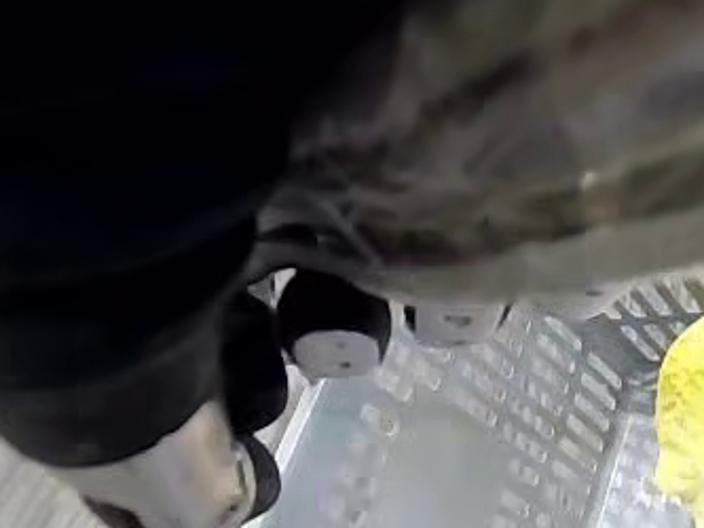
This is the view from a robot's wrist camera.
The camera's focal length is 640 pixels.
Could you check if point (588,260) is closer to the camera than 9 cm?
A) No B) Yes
B) Yes
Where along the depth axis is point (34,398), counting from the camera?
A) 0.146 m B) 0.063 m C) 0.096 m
B) 0.063 m
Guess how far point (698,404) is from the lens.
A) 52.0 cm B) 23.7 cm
B) 23.7 cm
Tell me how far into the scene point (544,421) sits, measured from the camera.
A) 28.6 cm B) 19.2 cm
A) 28.6 cm
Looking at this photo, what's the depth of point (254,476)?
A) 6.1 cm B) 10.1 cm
B) 10.1 cm
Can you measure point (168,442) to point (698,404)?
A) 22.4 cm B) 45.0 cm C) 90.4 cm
A) 22.4 cm
